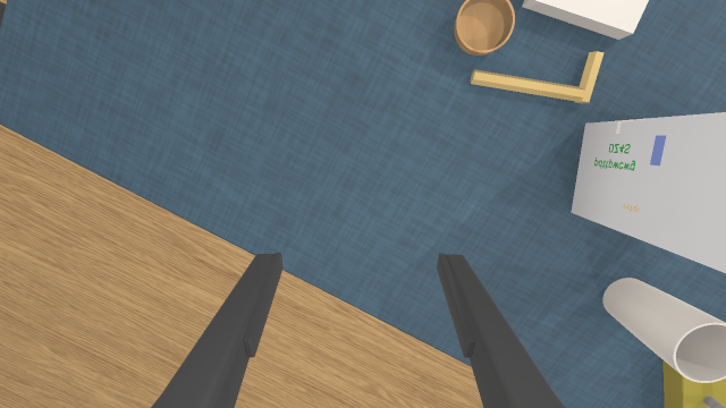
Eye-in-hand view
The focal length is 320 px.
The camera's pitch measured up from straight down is 12 deg.
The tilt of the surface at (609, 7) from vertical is 90 deg.
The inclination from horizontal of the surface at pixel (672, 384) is 90 deg.
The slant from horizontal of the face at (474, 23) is 0 deg.
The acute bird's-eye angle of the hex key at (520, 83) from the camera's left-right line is 10 deg.
